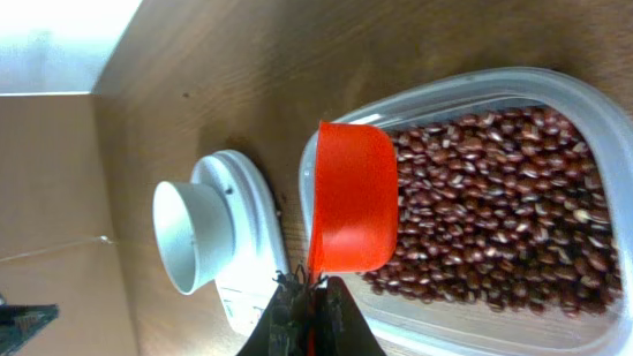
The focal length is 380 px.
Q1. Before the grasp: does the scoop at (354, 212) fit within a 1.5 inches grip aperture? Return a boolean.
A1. true

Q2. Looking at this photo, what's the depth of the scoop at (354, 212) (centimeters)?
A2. approximately 12.1 centimeters

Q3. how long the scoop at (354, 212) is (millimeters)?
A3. approximately 51 millimeters

